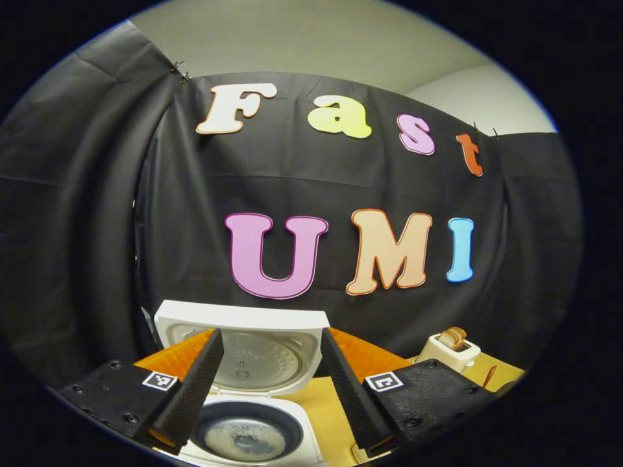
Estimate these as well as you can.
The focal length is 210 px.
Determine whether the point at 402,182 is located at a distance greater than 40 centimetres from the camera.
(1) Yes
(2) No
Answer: (1) Yes
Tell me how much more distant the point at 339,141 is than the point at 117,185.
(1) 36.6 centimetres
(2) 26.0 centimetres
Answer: (2) 26.0 centimetres
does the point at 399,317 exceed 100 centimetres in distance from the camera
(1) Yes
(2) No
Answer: (2) No
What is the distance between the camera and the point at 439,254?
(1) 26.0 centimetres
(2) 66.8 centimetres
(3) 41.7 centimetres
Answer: (2) 66.8 centimetres
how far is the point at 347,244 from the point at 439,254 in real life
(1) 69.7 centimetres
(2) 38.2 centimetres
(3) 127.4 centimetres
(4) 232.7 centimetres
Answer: (2) 38.2 centimetres
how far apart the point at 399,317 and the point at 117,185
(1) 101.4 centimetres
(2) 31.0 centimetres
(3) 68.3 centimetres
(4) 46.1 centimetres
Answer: (1) 101.4 centimetres
